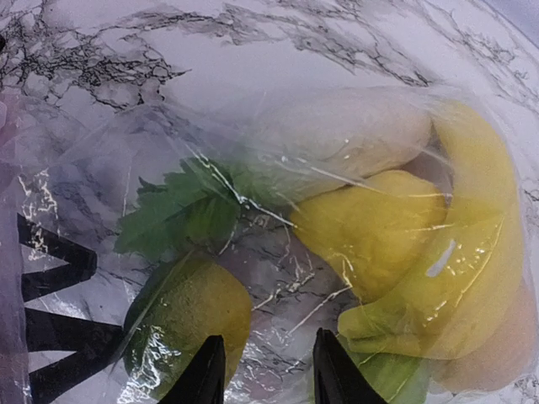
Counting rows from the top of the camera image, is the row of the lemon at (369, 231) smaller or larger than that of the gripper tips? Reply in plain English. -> The row number is smaller for the lemon at (369, 231).
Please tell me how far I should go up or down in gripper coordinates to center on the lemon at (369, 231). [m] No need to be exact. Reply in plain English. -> The TCP, moving up or down in the gripper frame to center on the lemon at (369, 231), needs to go 0.02 m up.
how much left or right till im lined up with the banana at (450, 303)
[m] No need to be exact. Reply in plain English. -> The left/right gap between the gripper fingers and the banana at (450, 303) measures 0.07 m to the right.
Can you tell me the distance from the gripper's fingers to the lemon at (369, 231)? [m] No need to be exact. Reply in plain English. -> Right now, the lemon at (369, 231) is 0.07 m from the gripper tips.
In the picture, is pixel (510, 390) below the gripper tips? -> Yes.
